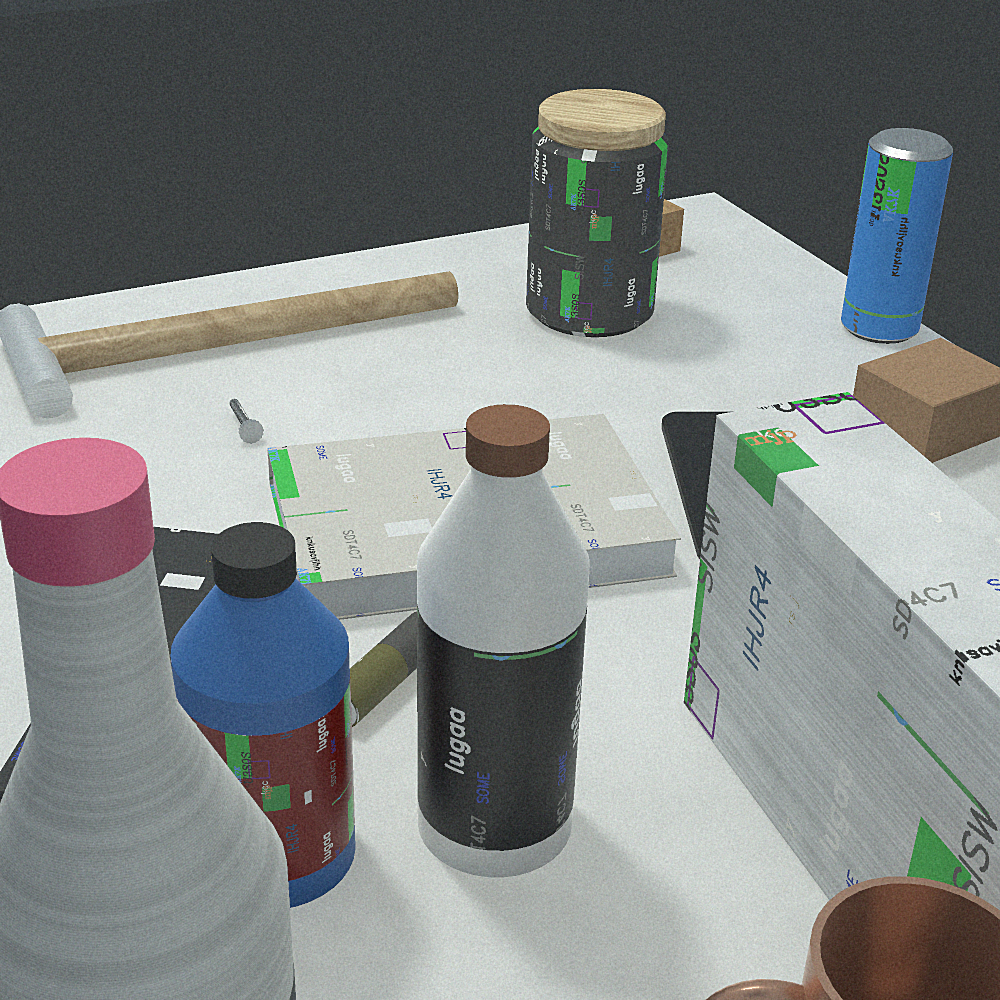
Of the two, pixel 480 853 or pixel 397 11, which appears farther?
pixel 397 11

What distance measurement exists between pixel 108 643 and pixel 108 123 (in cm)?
401.6

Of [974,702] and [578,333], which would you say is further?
[578,333]

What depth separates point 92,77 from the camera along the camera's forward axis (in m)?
4.412

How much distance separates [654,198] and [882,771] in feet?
1.735

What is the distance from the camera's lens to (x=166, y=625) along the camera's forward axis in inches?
27.72

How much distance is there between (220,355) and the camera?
1013 millimetres

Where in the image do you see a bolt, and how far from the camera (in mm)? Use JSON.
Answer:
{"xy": [247, 425], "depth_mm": 912}

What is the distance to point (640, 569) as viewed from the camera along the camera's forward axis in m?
0.809

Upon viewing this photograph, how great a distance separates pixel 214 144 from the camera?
13.058ft

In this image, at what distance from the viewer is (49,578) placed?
312 millimetres

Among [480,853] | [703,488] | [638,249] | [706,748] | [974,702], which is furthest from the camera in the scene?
[638,249]

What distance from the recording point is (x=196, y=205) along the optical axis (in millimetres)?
3634

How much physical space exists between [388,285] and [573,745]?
1.652ft

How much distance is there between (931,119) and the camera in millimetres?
4295

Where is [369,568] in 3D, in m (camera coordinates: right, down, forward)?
(-0.064, 0.034, 0.773)

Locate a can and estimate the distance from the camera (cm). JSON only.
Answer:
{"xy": [895, 234], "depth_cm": 100.8}

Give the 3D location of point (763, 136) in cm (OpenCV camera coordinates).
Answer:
(69.8, -96.2, 414.1)

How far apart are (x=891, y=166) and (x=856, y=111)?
11.606ft
